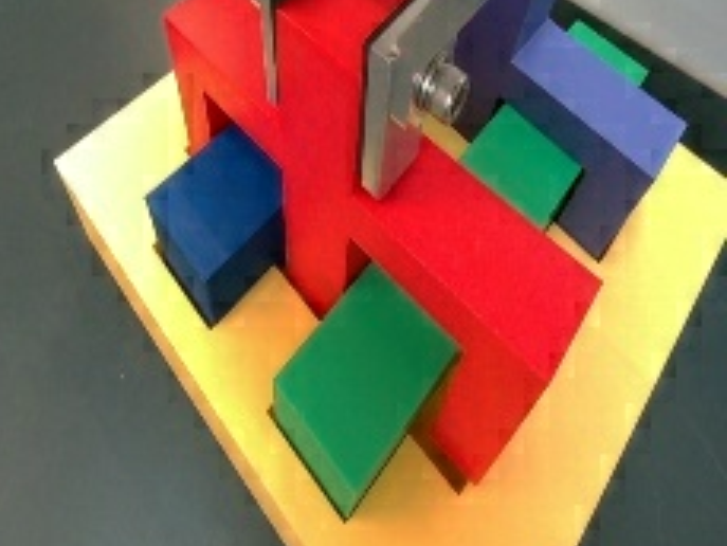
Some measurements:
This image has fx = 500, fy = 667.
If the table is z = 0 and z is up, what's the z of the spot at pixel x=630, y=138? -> About 3.8 in.
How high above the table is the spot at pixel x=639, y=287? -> About 2.1 in.
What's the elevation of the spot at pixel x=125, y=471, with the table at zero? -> About 0.0 in.
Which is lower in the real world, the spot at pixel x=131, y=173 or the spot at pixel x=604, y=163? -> The spot at pixel x=131, y=173.
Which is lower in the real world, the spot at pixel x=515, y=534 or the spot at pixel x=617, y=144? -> The spot at pixel x=515, y=534.
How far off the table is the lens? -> About 9.2 in.
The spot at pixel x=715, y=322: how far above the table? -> About 0.0 in.
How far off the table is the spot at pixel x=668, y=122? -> About 3.8 in.
